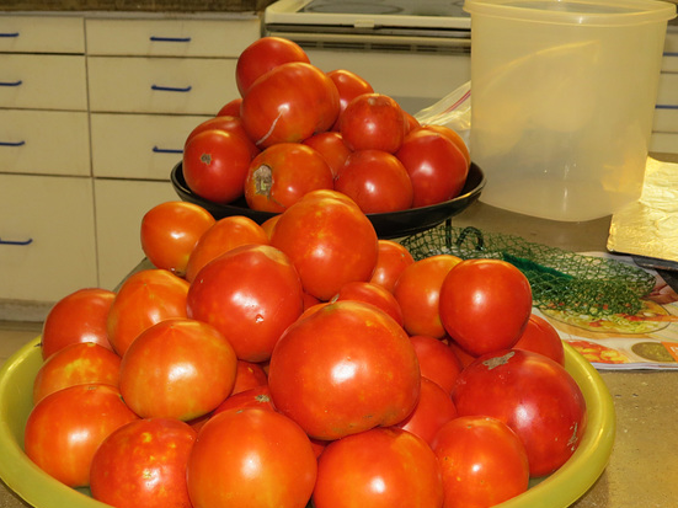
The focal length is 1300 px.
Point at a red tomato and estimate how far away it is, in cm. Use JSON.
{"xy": [343, 370], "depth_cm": 82.6}
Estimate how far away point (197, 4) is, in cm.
252.7
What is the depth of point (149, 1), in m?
2.540
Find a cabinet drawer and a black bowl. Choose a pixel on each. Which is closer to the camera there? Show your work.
Cabinet drawer: at (171, 36), depth ~ 258.9 cm
Black bowl: at (377, 219), depth ~ 118.8 cm
Compare the depths: 118.8 < 258.9
Answer: black bowl
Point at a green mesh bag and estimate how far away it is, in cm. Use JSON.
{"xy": [546, 269], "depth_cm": 124.6}
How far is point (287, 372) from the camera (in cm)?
83.9
